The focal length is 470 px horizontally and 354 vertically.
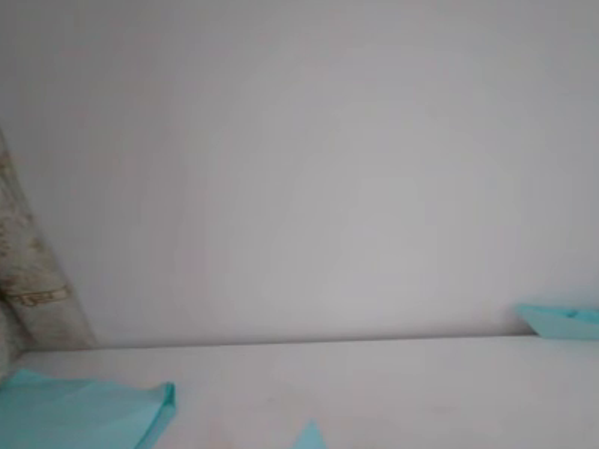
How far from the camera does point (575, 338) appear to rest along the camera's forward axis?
0.567 m

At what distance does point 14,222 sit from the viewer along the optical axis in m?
0.495

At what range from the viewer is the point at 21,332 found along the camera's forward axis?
585mm

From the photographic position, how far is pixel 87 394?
0.475 metres

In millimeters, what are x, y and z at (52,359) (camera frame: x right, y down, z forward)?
(-327, 235, 587)

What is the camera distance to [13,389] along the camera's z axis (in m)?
0.496

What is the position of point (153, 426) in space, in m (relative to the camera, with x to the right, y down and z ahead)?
(-0.147, 0.265, 0.419)

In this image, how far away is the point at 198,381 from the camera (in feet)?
1.682

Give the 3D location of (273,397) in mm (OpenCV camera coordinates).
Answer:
(-30, 250, 471)

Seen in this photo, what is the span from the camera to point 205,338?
1.974ft

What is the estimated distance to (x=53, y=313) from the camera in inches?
22.23

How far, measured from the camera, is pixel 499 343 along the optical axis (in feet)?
1.865
